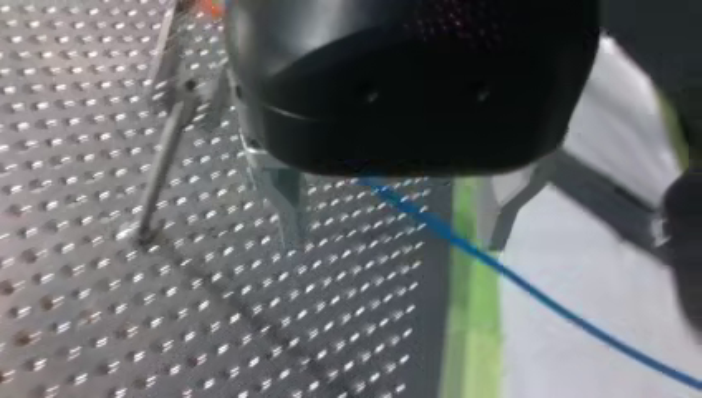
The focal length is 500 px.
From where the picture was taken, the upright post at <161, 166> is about 0.254 m away.
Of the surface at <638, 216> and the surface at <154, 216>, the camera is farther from the surface at <638, 216>.
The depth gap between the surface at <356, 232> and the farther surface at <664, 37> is 0.534 m.
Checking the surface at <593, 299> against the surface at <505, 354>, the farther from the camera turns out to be the surface at <593, 299>.
